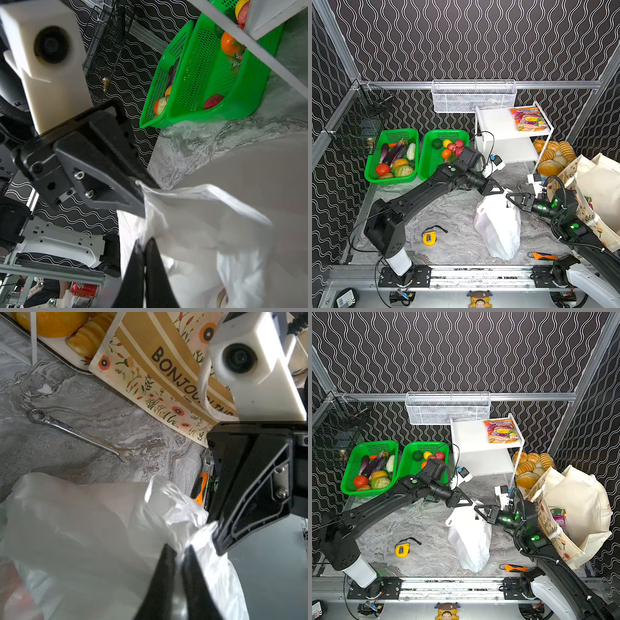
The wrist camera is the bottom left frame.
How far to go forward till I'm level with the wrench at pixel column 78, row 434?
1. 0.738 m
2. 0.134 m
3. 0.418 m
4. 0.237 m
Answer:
4.
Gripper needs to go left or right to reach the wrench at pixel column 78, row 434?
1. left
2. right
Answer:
1.
